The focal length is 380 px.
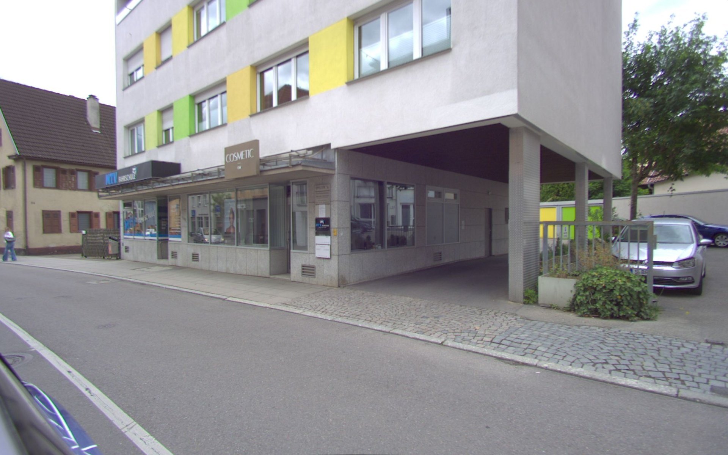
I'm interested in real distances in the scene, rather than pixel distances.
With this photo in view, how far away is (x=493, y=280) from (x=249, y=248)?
670cm

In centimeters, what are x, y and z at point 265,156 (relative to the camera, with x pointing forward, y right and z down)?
(896, -220, -161)

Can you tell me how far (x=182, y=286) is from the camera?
31.4 feet

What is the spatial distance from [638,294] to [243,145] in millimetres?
8236

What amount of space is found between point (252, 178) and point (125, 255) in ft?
38.3

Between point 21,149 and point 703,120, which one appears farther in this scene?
point 21,149

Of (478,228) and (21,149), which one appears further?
(21,149)

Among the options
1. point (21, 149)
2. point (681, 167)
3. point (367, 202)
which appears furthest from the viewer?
point (21, 149)

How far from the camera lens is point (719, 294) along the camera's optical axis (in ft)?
23.8

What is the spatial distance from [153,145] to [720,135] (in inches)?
890

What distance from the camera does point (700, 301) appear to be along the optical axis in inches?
264

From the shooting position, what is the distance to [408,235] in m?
11.4

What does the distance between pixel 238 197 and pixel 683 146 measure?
18550mm

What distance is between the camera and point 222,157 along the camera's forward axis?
38.4 ft

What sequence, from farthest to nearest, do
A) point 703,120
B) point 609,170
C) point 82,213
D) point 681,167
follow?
point 82,213
point 681,167
point 703,120
point 609,170

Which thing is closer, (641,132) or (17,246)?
(641,132)

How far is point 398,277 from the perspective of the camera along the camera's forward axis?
9.64 m

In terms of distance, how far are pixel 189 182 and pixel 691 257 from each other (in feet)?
40.0

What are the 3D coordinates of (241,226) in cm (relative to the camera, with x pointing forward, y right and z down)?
(1205, -371, 0)

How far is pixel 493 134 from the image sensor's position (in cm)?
780

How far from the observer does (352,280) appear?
906cm

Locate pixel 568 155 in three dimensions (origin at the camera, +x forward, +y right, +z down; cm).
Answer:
(1023, 568, -186)

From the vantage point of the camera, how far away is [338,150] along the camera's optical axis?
869 centimetres
